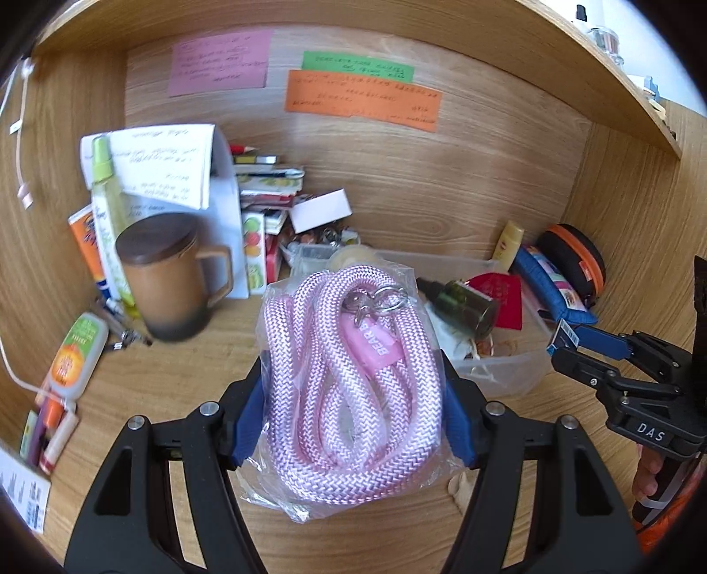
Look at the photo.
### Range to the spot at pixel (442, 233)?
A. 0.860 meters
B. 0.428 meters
B.

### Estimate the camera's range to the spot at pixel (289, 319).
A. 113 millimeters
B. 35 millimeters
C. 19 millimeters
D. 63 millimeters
A.

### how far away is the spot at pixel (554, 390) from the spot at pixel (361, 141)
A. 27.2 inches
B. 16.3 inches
B.

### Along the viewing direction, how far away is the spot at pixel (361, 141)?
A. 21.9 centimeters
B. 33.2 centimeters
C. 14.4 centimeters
B.

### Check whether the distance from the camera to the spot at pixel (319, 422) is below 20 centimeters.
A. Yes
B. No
A.

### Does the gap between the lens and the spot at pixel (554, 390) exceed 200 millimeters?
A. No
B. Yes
B.

